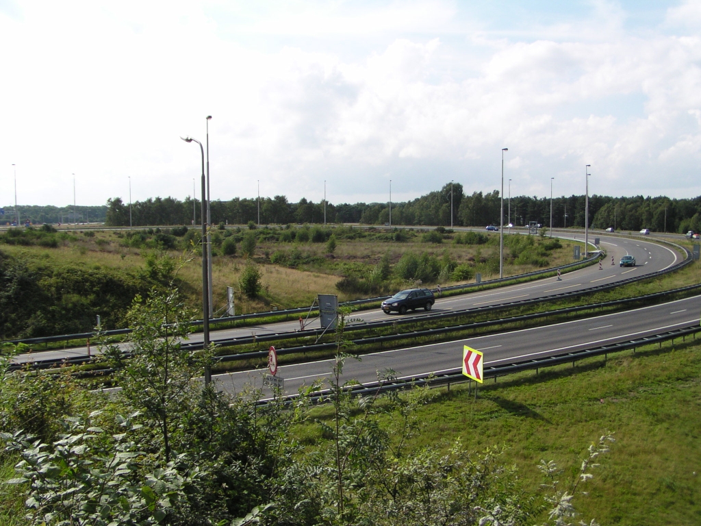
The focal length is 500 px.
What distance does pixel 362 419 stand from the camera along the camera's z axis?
546cm

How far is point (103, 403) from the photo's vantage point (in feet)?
19.8

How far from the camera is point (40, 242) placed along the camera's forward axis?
137 feet

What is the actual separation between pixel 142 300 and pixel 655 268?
172ft

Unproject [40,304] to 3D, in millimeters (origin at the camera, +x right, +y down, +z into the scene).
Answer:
(-18469, 2464, 29562)

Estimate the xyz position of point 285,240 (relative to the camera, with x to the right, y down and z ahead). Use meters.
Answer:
(-9.91, -3.48, 75.31)

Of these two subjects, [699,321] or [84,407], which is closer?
[84,407]

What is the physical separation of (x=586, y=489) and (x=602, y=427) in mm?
3081

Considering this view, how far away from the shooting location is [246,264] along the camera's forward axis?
154ft

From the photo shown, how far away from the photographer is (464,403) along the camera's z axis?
1636cm

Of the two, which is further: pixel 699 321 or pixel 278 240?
pixel 278 240

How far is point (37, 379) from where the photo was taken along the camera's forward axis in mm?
7602

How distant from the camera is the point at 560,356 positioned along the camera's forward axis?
19.5m

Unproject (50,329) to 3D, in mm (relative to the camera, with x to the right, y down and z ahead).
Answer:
(-16848, 3746, 27891)

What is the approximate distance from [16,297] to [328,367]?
69.6ft

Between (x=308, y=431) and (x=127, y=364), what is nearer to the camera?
(x=127, y=364)

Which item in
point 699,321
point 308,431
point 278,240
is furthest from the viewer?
point 278,240

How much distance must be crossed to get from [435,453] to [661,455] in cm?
1180

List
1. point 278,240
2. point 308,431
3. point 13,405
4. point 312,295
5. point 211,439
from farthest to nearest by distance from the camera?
1. point 278,240
2. point 312,295
3. point 308,431
4. point 13,405
5. point 211,439

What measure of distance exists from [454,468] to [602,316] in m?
26.5

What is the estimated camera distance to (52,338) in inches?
897

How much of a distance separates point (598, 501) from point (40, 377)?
39.8 ft

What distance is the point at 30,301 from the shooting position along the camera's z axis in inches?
1163
